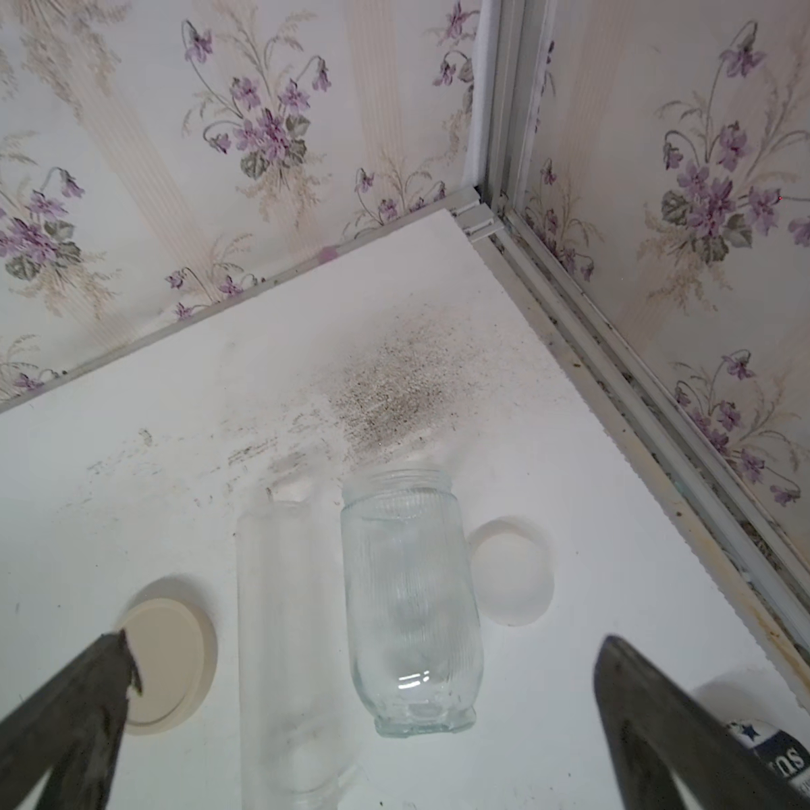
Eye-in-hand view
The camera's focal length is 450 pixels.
sideways offset of the white lid at [511, 571] from fingertips (m) = right: 0.106
left or right from the fingertips to the tan lid at [173, 653] = left
the white lid at [511, 571] axial distance ahead of gripper (m) = 0.176
the tan lid at [173, 653] forward distance from tips along the approach axis (m) = 0.151
